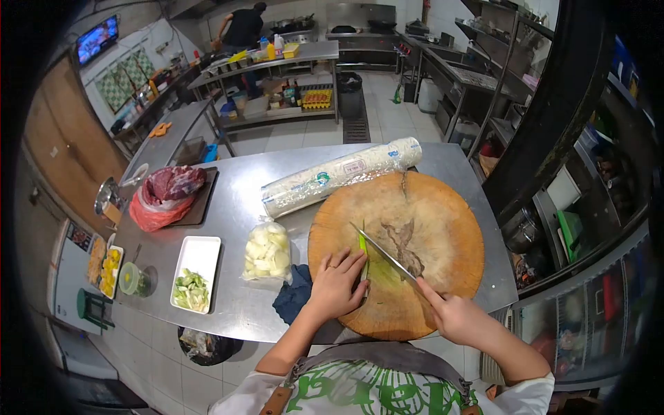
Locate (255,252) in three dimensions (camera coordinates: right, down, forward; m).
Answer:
(-0.190, 0.097, 0.446)

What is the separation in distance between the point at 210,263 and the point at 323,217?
0.33 metres

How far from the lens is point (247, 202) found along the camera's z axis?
1.984 ft

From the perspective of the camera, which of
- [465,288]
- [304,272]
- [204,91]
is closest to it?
[465,288]

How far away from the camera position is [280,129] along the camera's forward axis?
1.91 m

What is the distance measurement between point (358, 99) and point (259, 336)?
6.879 feet

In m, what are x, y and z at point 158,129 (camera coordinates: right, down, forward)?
(-1.199, -0.523, 0.942)

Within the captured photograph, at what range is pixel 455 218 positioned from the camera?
0.43m

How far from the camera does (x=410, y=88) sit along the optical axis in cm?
209.2

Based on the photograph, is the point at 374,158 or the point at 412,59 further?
the point at 412,59

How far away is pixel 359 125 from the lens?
6.384ft

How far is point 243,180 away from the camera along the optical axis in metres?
0.65

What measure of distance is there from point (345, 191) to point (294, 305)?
27.8cm

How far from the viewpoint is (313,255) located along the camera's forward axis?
0.41 meters

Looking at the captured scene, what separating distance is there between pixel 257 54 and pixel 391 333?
1.97 m

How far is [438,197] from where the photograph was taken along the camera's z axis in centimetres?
46.7

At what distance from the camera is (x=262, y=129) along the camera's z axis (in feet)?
6.21

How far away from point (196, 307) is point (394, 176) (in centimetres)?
59.7

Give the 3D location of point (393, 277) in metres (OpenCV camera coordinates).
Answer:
(0.101, 0.130, 0.384)

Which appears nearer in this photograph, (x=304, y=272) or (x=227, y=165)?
(x=304, y=272)

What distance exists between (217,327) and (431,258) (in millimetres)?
510

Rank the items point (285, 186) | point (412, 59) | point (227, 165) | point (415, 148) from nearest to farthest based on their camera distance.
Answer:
point (285, 186) < point (415, 148) < point (227, 165) < point (412, 59)

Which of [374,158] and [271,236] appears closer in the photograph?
[271,236]
